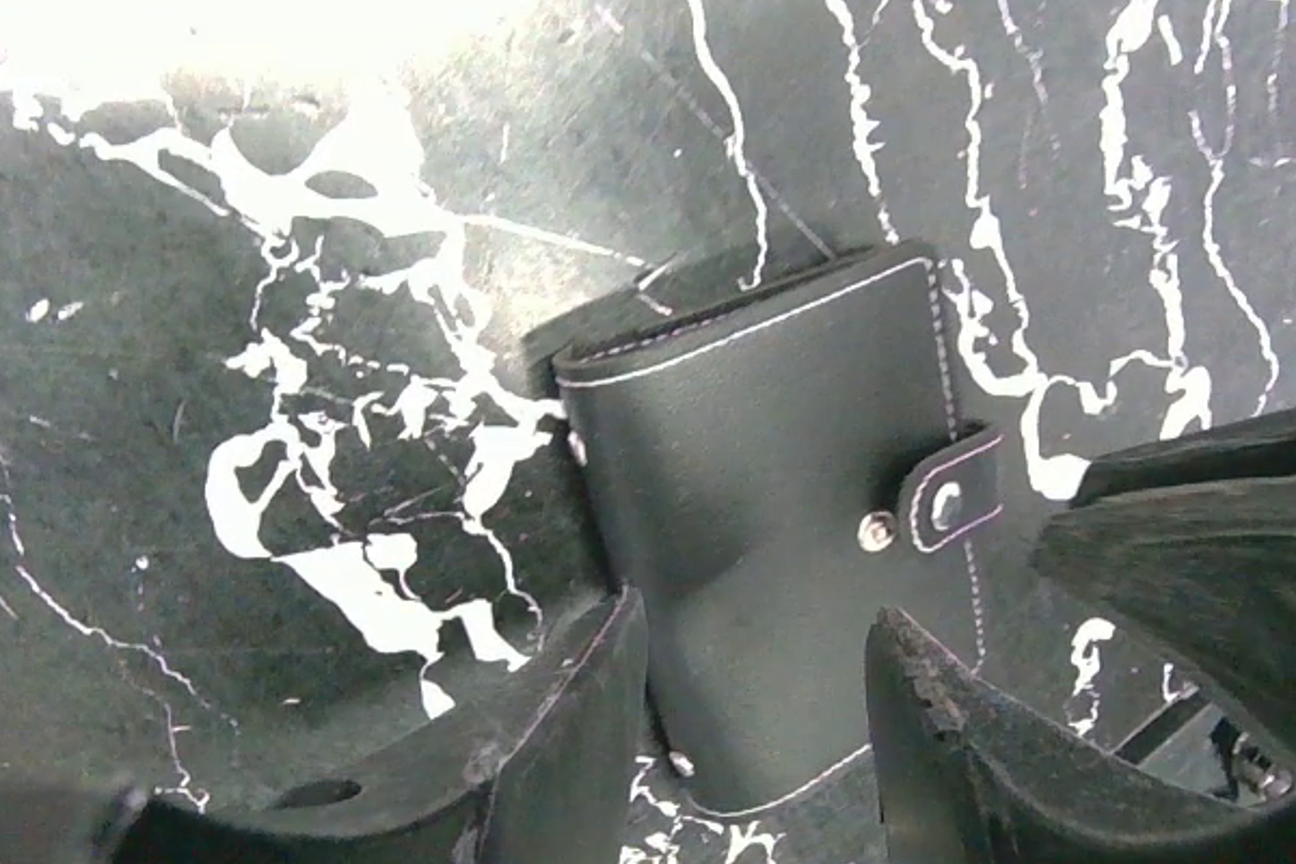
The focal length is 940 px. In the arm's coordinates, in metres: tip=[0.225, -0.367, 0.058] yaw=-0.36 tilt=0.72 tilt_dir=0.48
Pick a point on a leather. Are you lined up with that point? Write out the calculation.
Leather: pixel (763, 415)
Spot straight below the gripper: (685, 560)
Offset right in the image ≈ 0.014 m
Offset up in the image ≈ 0.025 m
Image right, in the arm's axes = (cos(yaw), sin(yaw)) = (cos(-0.36), sin(-0.36)) = (0.936, -0.352)
Image up, in the arm's axes = (-sin(yaw), cos(yaw)) = (0.352, 0.936)
Move = offset right × image right + offset up × image up = 0.014 × (0.936, -0.352) + 0.025 × (0.352, 0.936) = (0.022, 0.018) m
Goal = tip + move = (0.225, -0.367) + (0.022, 0.018) = (0.247, -0.349) m
Length of the move = √(0.022² + 0.018²) = 0.028 m
Lined up (within 0.02 m)? 0.028 ≥ 0.02, so no
